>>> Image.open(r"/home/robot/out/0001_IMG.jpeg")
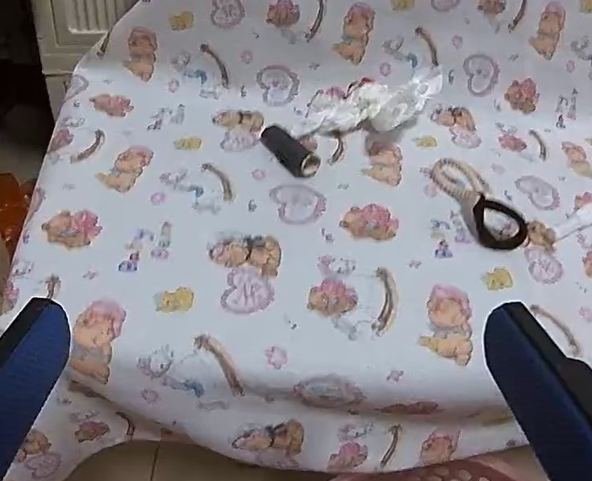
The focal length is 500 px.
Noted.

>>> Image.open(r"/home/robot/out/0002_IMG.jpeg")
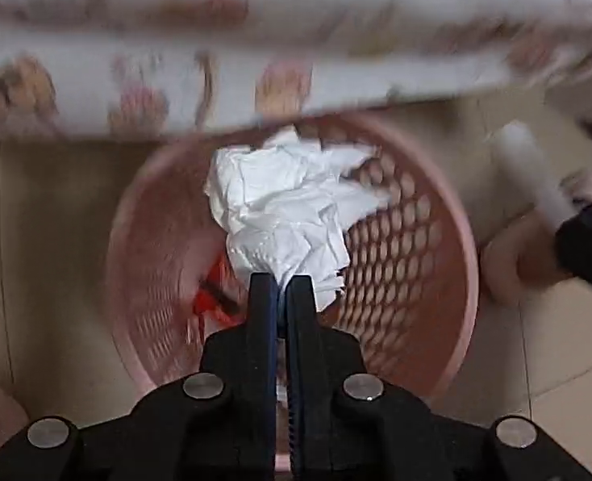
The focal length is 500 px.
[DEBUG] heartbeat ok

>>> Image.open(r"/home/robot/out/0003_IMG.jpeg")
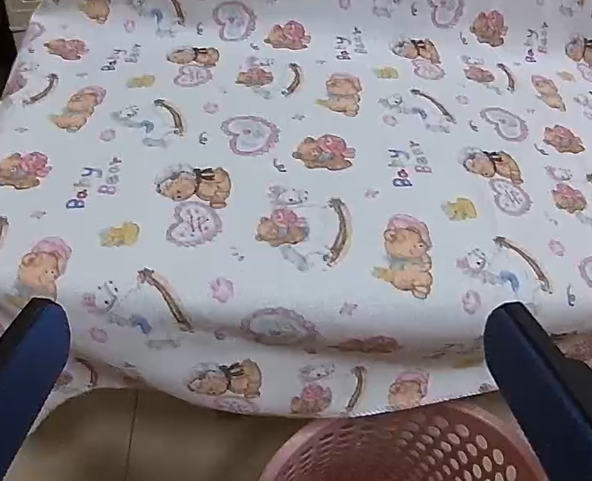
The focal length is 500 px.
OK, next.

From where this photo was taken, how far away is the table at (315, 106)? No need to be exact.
295mm
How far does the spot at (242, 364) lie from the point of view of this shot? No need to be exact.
236mm
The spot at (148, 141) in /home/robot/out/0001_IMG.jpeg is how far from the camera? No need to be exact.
320mm
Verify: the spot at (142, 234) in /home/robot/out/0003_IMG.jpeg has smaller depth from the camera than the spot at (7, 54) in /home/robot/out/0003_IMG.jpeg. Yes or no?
yes
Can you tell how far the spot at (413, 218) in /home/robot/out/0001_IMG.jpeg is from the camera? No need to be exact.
286mm
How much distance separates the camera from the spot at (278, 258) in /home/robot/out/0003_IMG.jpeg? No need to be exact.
218mm
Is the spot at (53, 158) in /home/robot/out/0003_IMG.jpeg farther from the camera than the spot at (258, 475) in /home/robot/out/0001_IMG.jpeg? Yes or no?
no
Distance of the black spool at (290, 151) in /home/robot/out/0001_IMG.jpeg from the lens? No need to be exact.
309mm
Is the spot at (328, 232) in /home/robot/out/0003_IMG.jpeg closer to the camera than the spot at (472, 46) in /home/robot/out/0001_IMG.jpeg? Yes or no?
yes
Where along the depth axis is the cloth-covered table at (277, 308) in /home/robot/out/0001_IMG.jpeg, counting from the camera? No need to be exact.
233mm
